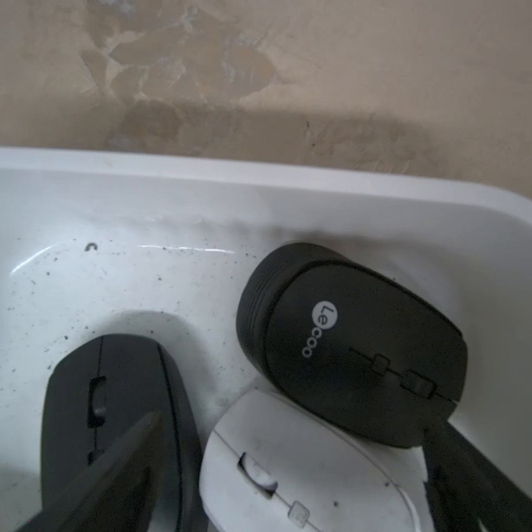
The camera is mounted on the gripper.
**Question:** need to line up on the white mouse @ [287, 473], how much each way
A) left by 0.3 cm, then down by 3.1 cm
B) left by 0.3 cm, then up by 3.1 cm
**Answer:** A) left by 0.3 cm, then down by 3.1 cm

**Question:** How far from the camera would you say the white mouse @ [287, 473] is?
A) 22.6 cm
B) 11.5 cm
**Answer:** B) 11.5 cm

